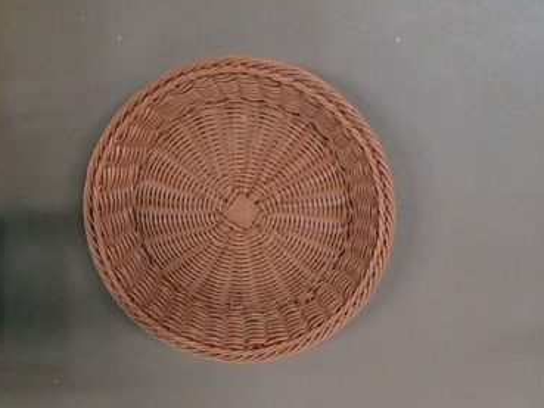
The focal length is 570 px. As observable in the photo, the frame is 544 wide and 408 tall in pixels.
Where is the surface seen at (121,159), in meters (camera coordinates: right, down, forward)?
(-0.142, -0.041, 0.549)

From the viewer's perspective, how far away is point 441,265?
1.965 ft

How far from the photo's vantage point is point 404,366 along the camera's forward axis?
62.1 cm

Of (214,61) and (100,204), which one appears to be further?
(100,204)

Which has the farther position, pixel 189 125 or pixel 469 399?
pixel 469 399

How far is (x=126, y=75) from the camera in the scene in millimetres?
572

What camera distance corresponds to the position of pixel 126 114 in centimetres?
52.3

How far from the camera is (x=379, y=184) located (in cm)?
52.5

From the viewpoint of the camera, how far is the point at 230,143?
567mm

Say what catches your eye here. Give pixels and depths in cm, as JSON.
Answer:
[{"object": "reddish wicker basket", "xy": [241, 209], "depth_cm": 57.9}]

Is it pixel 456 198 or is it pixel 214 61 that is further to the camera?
pixel 456 198

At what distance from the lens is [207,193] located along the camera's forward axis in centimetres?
57.7

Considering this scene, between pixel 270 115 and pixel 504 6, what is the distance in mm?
243

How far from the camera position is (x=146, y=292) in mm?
573

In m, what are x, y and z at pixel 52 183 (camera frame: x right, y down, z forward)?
(-0.226, -0.020, 0.594)

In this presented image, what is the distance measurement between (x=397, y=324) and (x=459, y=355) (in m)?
0.080

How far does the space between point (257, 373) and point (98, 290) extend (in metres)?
0.197

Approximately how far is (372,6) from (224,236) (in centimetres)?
26.3
